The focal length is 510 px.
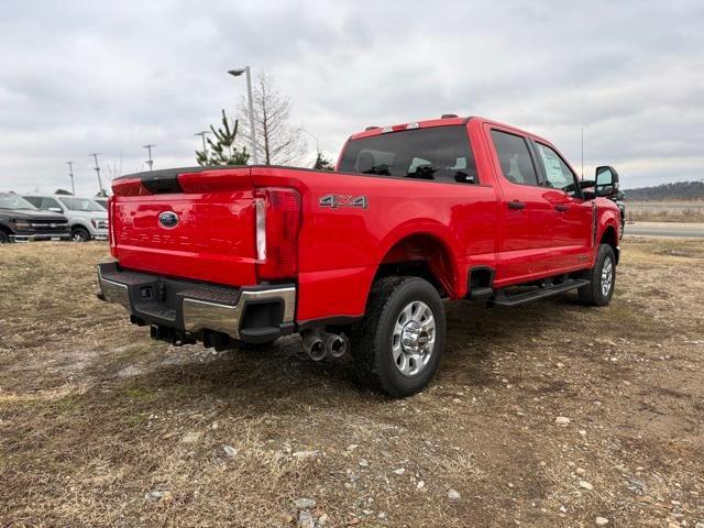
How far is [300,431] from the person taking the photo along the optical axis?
2.92m

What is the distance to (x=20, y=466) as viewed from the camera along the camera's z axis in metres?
2.57

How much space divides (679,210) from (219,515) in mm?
52903

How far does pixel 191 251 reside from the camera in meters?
3.03

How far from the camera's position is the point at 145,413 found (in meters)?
3.21

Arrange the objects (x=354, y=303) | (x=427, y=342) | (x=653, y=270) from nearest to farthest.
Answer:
(x=354, y=303) < (x=427, y=342) < (x=653, y=270)

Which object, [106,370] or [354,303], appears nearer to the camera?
[354,303]

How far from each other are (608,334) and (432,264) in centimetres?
244

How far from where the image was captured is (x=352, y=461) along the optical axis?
8.59 ft

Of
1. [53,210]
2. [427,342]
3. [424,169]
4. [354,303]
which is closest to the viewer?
[354,303]

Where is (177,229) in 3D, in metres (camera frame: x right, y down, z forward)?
(-1.07, -0.21, 3.11)

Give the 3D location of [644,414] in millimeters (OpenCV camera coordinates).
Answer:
(1862, 957, 3246)

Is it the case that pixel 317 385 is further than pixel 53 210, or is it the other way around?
pixel 53 210

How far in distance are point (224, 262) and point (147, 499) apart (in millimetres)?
1215

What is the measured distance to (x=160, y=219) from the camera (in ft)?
10.6

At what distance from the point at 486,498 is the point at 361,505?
585 mm

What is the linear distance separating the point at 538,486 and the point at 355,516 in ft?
3.00

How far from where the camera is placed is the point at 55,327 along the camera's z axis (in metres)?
5.56

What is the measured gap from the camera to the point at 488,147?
4.33m

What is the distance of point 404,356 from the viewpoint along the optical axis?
344 cm

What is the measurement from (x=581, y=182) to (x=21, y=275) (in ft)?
26.5

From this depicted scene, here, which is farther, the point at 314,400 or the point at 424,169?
the point at 424,169

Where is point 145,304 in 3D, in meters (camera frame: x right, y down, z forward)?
(-1.32, 0.26, 3.26)
